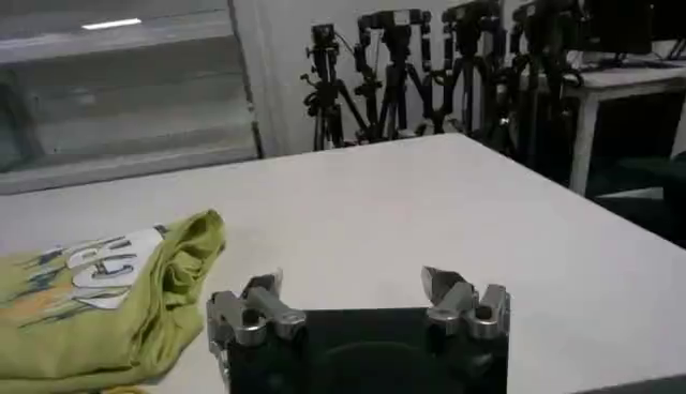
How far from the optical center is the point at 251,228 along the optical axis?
448 mm

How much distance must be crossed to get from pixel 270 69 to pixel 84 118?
75.7 cm

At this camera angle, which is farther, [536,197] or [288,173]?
[288,173]

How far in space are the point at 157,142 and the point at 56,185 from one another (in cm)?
34.7

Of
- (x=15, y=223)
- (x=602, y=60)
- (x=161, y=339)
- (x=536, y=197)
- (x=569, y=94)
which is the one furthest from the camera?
(x=602, y=60)

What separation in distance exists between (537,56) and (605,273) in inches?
49.40

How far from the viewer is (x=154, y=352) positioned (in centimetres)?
25.6

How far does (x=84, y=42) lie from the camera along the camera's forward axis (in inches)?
38.14

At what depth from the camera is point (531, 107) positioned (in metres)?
1.301

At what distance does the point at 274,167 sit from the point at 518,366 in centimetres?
54.6

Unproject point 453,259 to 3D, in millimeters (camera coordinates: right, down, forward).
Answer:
(101, 53, 337)

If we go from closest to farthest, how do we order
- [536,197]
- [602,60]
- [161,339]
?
[161,339] → [536,197] → [602,60]

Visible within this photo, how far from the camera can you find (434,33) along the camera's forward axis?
5.046ft

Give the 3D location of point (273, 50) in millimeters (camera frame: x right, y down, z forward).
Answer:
(-319, -665, 1538)

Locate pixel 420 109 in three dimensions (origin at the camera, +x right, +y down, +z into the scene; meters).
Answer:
(0.295, -0.378, 1.426)

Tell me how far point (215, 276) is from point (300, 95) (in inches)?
54.14

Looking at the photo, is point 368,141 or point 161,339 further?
point 368,141

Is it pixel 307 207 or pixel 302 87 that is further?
pixel 302 87

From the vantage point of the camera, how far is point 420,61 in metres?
1.390

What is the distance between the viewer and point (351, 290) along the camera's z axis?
312 millimetres

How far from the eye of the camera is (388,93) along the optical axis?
127.8cm

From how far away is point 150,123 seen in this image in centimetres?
140.7

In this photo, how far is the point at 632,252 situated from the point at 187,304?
404 mm
